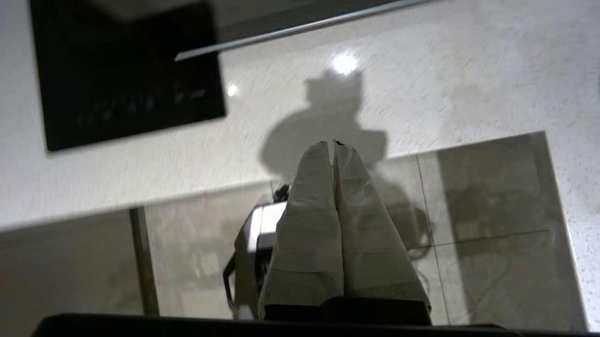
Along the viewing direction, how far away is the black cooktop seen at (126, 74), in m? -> 0.45
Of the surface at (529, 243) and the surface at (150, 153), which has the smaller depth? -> surface at (150, 153)
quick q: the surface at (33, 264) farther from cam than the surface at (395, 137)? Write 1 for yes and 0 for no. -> 1
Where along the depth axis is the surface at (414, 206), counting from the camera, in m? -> 1.16
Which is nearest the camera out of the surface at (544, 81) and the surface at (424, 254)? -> surface at (544, 81)
